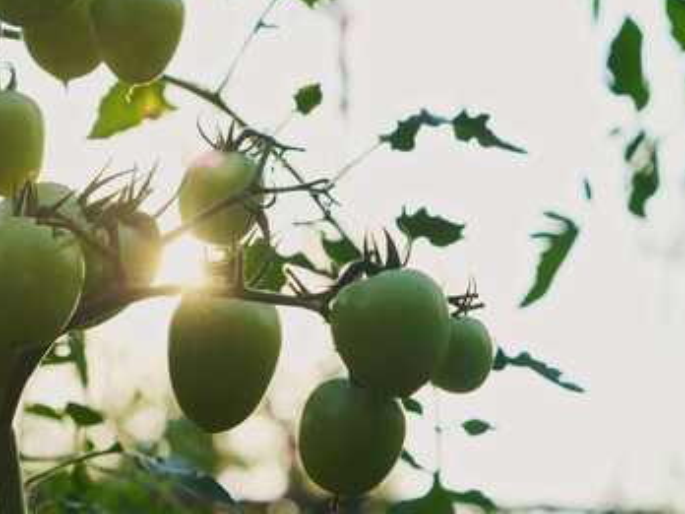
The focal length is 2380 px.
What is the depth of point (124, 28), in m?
0.909
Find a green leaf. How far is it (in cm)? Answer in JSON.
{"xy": [552, 255], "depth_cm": 110.5}
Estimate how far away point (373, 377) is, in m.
0.871
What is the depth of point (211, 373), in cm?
87.9
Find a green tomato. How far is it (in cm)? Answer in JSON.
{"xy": [221, 357], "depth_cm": 87.7}
